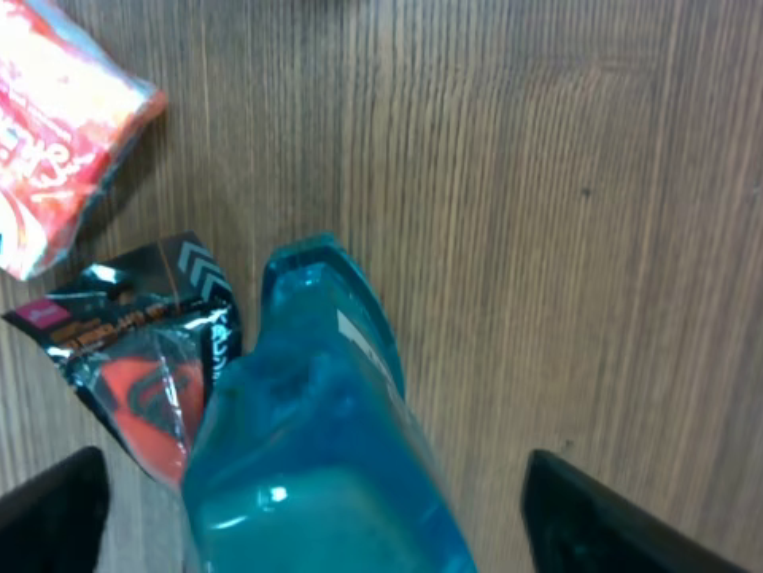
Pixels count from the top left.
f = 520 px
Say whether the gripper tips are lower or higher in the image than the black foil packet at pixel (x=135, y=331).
lower
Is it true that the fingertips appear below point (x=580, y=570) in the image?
no
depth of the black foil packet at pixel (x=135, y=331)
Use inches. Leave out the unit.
6.6
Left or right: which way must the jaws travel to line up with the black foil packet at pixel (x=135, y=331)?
left
